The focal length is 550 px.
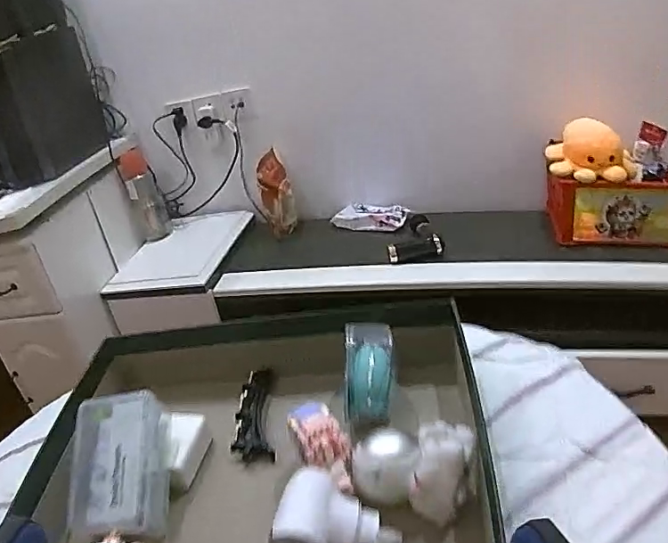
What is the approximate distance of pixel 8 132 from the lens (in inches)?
45.05

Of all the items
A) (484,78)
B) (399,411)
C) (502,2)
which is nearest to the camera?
(399,411)

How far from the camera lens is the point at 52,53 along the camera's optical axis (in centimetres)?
118.7

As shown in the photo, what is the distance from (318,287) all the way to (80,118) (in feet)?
2.544

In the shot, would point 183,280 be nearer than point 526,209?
Yes

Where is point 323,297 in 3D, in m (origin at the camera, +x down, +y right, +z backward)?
(0.056, -0.022, -1.191)

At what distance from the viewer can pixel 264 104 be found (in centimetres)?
138.8

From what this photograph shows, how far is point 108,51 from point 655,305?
1502 millimetres

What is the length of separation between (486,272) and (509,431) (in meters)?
0.831

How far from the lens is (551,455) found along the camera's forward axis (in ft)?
1.024

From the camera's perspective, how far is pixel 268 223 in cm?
152.0

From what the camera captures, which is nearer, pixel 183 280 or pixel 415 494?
pixel 415 494

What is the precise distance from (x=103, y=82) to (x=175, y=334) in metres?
1.271

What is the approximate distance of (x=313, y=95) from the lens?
1358 mm

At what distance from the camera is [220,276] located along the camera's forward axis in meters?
1.287

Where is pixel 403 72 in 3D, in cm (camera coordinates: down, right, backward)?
(-49.3, 17.6, -129.1)

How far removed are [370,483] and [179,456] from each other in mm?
128

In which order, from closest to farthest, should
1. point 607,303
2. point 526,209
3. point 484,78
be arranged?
point 607,303 → point 484,78 → point 526,209

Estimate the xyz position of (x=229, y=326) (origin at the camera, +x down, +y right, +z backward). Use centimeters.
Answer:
(4.1, -7.9, -40.8)

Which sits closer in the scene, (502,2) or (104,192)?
(502,2)

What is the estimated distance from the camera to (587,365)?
1094 millimetres

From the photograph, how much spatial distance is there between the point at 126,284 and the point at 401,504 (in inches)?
44.65

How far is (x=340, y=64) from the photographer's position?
4.289ft
